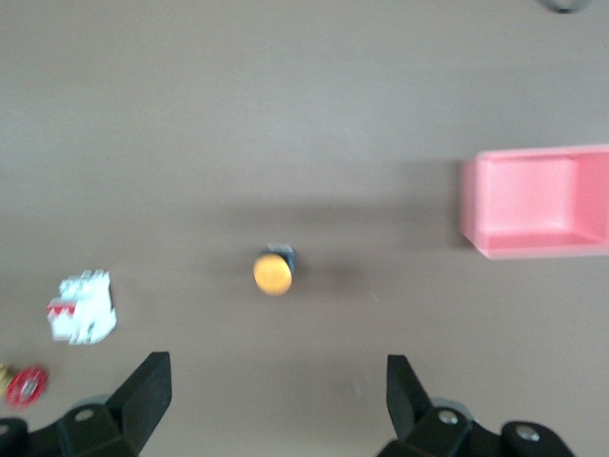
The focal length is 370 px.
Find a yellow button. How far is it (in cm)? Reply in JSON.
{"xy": [271, 270], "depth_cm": 39.5}
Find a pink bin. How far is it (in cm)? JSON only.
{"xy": [531, 202], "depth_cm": 44.9}
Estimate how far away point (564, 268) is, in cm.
46.3
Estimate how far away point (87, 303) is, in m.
0.44
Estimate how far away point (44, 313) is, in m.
0.50
